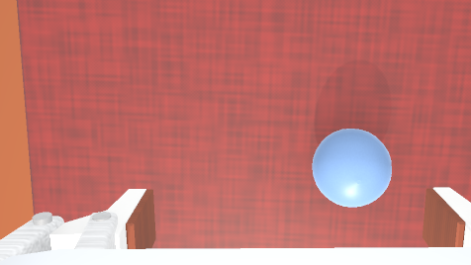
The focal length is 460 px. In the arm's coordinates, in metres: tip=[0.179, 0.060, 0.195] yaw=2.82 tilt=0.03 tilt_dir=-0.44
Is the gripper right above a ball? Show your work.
Ball: at (351, 167)
Where the gripper would land: (281, 126)
Gap right in the image ≈ 0.033 m
Gap up in the image ≈ -0.010 m
Image right, in the arm's axes = (cos(yaw), sin(yaw)) = (cos(2.82), sin(2.82)) = (-0.949, 0.316)
Image up, in the arm's axes = (-sin(yaw), cos(yaw)) = (-0.316, -0.949)
Move = gap right * image right + gap up * image up = 0.033 * (-0.949, 0.316) + (-0.010) * (-0.316, -0.949) = (-0.028, 0.020) m
Goal = tip + move = (0.179, 0.060) + (-0.028, 0.020) = (0.151, 0.080) m
Length of the move = sqrt((-0.028)^2 + 0.020^2) = 0.034 m
Lined up (within 0.02 m)? 0.034 >= 0.02, so no
